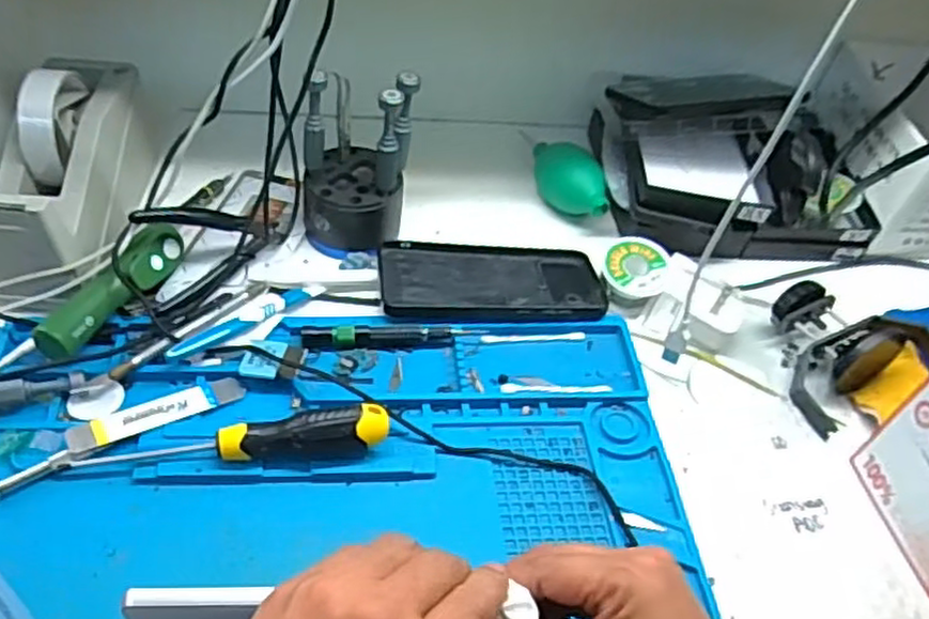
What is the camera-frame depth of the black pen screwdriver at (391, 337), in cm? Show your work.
Edge pixels: (299, 337), (463, 334)
Real span across the line of sight: about 11.7 cm
Span in pixels = sqrt((463 - 299)^2 + (337 - 334)^2) = 164 px
Focal length: about 750 px
Distance = focal length * real span / span in pixels = 750 * 11.7 / 164 = 53.5 cm
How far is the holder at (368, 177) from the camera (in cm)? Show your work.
Edge pixels: (340, 74), (319, 250)
Real span across the line of sight: about 13.4 cm
Span in pixels = sqrt((340 - 319)^2 + (250 - 74)^2) = 177 px
Distance = focal length * real span / span in pixels = 750 * 13.4 / 177 = 56.8 cm
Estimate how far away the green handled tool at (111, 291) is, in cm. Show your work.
Edge pixels: (43, 356), (179, 232)
Real span across the line of sight: about 13.0 cm
Span in pixels = sqrt((179 - 43)^2 + (356 - 232)^2) = 184 px
Distance = focal length * real span / span in pixels = 750 * 13.0 / 184 = 53.0 cm
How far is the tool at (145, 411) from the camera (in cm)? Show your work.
Edge pixels: (65, 445), (240, 385)
Real span across the line of sight: about 12.0 cm
Span in pixels = sqrt((240 - 65)^2 + (445 - 385)^2) = 185 px
Distance = focal length * real span / span in pixels = 750 * 12.0 / 185 = 48.6 cm
